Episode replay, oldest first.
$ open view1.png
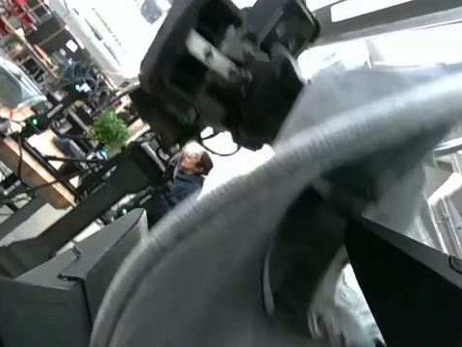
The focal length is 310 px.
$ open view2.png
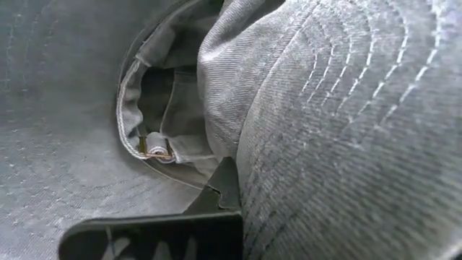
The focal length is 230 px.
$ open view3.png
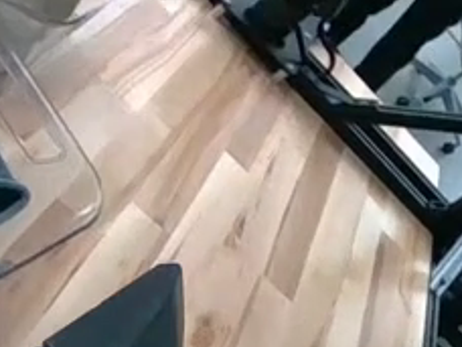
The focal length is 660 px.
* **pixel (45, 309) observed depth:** 44.5 centimetres
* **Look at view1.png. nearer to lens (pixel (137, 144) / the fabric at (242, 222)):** The fabric at (242, 222)
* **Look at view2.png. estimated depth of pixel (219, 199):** 6.8 centimetres
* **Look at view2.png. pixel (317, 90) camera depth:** 8.3 centimetres
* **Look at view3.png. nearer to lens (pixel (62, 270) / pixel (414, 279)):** Pixel (62, 270)
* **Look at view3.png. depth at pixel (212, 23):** 80.0 centimetres
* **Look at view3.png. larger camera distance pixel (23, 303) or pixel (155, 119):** Pixel (155, 119)
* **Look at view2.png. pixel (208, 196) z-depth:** 6.9 centimetres
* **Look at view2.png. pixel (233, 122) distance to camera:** 12.1 centimetres
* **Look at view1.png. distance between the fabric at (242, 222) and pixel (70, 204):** 157.1 centimetres
